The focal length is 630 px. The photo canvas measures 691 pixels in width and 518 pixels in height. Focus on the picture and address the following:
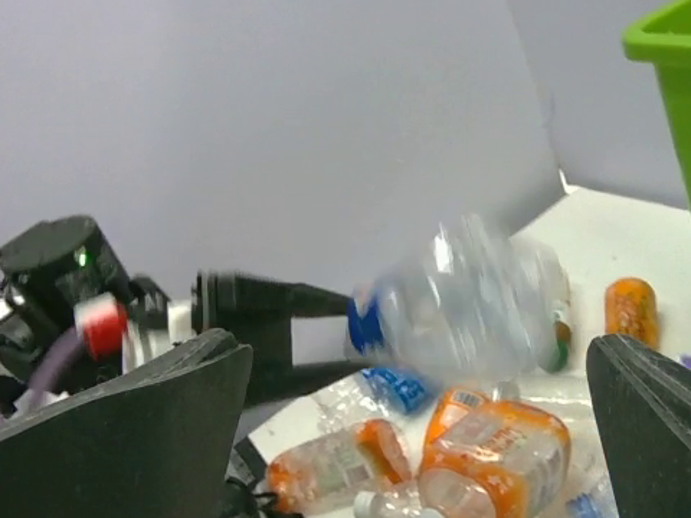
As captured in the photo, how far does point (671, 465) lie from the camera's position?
0.094 m

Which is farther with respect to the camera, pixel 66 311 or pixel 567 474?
pixel 567 474

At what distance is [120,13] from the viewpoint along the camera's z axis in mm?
759

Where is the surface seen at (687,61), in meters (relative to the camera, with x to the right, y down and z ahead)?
(0.256, -0.149, 0.438)

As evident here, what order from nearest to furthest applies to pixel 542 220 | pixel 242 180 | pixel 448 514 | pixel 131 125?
pixel 448 514 → pixel 131 125 → pixel 242 180 → pixel 542 220

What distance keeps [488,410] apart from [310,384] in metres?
0.287

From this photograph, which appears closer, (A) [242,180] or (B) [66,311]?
(B) [66,311]

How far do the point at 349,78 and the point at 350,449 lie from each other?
51.1cm

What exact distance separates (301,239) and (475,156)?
0.331 meters

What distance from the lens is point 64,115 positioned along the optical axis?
29.91 inches

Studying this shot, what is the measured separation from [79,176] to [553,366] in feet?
2.001

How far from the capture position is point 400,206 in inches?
39.00

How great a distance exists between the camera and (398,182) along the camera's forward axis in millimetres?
976

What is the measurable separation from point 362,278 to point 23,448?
910 millimetres

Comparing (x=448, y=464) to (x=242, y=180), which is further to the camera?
(x=242, y=180)

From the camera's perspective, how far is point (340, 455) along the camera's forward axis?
0.713m

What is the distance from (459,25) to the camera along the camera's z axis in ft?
3.143

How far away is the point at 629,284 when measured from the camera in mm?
718

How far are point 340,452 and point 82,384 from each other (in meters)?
0.367

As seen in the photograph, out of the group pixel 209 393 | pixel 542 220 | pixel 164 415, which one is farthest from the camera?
pixel 542 220

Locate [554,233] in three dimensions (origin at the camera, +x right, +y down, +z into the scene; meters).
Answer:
(0.347, -0.042, 1.000)

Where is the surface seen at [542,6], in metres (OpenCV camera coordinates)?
(0.304, -0.391, 0.933)

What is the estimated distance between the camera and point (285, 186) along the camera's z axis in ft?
2.949
